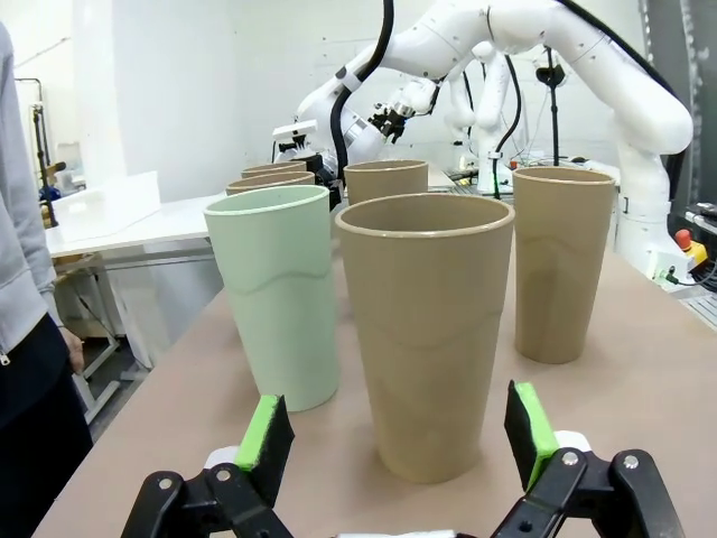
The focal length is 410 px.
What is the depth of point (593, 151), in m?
3.142
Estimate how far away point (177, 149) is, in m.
2.033
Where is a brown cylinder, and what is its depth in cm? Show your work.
Position in the image: (382, 178)
Edges: (346, 185), (427, 172)
Apparent size = √((427 - 346)² + (185 - 172)²) = 82 px
Physical size ≈ 8.0 cm
Distance = focal length · physical size / apparent size = 410 · 8.0 / 82 = 40.0 cm
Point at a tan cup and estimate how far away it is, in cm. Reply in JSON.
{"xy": [427, 257], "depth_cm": 15.9}
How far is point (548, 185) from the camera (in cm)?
26.5
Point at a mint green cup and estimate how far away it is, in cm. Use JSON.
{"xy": [270, 234], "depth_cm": 24.0}
